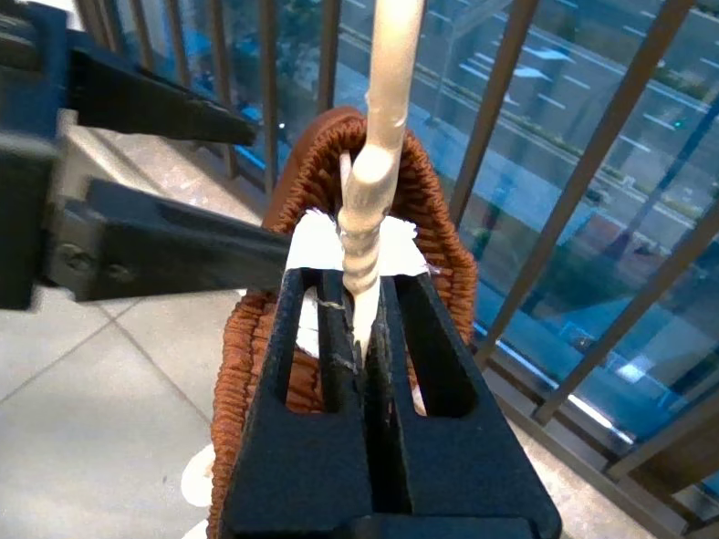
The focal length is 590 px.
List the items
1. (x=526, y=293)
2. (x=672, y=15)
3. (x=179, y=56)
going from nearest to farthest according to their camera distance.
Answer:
(x=672, y=15)
(x=526, y=293)
(x=179, y=56)

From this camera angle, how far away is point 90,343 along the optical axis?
139.9cm

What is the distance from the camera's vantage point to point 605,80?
24.06 inches

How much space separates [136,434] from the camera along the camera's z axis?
1276mm

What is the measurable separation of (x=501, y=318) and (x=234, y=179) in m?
0.671

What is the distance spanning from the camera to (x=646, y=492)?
94.7 centimetres

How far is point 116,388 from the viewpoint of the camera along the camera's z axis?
1.337 m

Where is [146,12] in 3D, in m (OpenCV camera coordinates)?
(-0.443, -0.536, 1.168)

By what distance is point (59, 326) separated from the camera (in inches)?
55.90

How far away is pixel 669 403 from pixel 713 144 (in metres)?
0.408

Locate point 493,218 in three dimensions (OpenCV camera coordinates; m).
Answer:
(0.187, -0.072, 0.850)

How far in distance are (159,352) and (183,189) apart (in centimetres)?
40.6

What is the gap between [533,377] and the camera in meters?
1.014

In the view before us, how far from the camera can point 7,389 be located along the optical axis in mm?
1311

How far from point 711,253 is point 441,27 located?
1.276 ft

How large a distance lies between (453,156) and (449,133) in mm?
35

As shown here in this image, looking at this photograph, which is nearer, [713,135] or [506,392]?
[713,135]

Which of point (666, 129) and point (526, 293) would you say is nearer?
point (666, 129)

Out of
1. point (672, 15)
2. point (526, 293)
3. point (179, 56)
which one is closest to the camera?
point (672, 15)

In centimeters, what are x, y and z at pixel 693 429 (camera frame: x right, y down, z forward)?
(42.6, 20.4, 79.3)

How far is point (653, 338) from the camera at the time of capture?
783 millimetres

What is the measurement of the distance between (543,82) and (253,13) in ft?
1.669

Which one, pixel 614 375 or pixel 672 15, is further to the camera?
pixel 614 375
